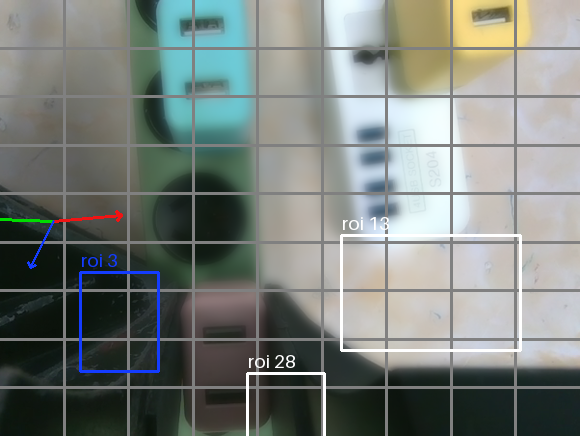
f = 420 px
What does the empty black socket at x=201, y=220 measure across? around 3.7 cm
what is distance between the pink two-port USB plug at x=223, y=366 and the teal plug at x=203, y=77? around 8.3 cm
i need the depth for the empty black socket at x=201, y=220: around 16.4 cm
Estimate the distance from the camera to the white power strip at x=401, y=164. around 16.8 cm
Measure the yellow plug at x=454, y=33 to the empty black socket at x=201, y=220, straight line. around 10.4 cm
